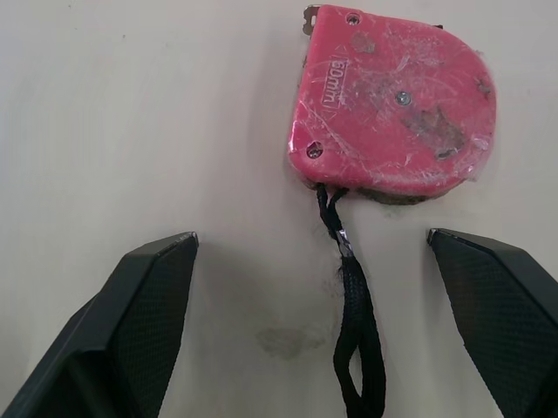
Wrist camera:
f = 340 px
**will need to grip the tape measure, how wide is it
A: 2.8 centimetres
B: 1.3 centimetres
C: 5.8 centimetres**
C

**Give me the depth of the tape measure.
A: 9.9 centimetres
B: 4.6 centimetres
C: 1.0 centimetres
D: 2.1 centimetres**
A

